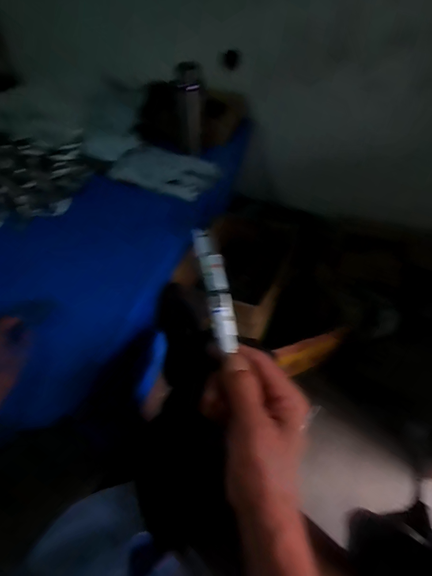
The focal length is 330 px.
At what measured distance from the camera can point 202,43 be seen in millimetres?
1028

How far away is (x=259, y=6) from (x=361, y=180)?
0.670 m

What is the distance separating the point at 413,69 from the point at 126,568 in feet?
4.717

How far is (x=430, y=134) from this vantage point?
1132 millimetres

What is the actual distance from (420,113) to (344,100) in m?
0.254

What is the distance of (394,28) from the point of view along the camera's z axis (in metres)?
1.042

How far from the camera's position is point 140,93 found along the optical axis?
122.7 centimetres

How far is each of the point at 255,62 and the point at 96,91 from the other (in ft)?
1.798

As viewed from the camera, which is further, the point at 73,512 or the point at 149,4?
the point at 149,4

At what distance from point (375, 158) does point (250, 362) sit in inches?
48.40

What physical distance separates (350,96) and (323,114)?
0.338 feet

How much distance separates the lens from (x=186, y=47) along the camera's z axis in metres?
1.006

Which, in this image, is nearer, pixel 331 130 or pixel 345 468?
pixel 345 468

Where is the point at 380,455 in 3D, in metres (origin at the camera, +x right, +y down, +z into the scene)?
(0.601, 0.611, 1.208)

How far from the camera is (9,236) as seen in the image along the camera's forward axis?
0.817 m

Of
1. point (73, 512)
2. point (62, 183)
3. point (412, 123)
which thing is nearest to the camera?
point (73, 512)

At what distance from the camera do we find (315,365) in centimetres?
119.9

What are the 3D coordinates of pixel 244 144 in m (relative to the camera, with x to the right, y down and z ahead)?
(0.111, -0.553, 1.273)

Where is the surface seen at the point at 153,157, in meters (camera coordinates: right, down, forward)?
(-0.182, -0.380, 0.963)

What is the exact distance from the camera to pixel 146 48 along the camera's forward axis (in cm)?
121.2

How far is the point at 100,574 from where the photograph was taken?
1.150 ft

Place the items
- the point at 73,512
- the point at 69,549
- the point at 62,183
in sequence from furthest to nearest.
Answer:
1. the point at 62,183
2. the point at 73,512
3. the point at 69,549
